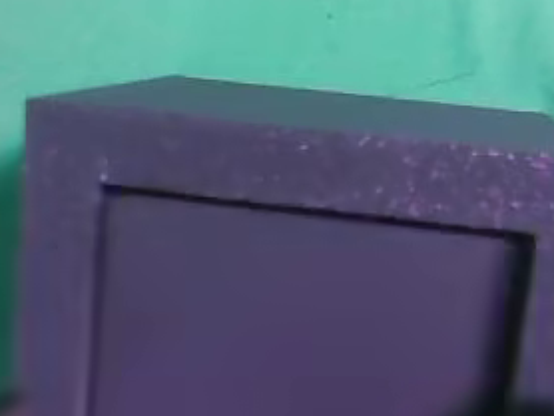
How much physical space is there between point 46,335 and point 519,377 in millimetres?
68

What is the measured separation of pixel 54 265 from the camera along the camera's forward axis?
14.5 cm

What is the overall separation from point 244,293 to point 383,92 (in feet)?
0.271

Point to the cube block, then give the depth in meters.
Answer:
(295, 385), 0.146 meters

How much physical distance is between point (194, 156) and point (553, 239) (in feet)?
0.167

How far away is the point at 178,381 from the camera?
0.487 feet

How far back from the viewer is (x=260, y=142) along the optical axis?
13.7 centimetres

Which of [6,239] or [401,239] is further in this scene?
[6,239]

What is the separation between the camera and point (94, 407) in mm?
151

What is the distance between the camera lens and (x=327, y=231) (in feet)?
0.458

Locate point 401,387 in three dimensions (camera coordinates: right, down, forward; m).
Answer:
(0.018, 0.026, 0.143)

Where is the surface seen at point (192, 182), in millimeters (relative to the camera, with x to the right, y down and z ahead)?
(-12, -4, 139)

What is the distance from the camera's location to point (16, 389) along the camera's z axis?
0.148m

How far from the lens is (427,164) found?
133mm

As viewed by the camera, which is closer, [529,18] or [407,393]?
[407,393]

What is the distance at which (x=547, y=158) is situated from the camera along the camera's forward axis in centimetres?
13.0

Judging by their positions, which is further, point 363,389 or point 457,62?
point 457,62
